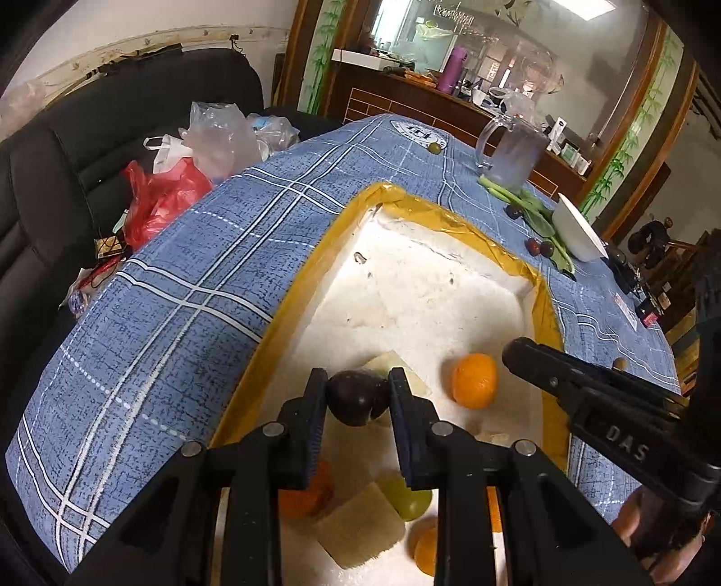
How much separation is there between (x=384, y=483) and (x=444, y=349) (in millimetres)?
105

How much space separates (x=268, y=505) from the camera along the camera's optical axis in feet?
0.158

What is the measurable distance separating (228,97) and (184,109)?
0.218 metres

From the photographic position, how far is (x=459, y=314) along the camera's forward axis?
0.706 ft

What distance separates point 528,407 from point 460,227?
16.5 centimetres

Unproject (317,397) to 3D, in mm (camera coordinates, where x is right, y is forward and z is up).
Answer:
(-15, 98, -35)

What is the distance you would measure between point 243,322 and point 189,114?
0.946 metres

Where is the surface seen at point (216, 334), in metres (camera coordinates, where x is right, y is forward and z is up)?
(-0.080, 0.141, -0.017)

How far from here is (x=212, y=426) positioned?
4.60 inches

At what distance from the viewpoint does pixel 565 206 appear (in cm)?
34.8

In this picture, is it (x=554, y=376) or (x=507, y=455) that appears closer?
(x=507, y=455)

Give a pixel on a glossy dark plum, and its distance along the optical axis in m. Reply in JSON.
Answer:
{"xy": [355, 396], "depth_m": 0.106}

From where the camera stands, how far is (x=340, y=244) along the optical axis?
0.181 meters

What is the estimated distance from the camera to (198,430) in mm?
112

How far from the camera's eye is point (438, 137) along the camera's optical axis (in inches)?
19.99

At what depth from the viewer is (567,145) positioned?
79.0 centimetres

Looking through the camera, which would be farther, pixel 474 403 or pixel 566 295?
pixel 566 295

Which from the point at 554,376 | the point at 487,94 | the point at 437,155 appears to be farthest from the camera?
the point at 487,94
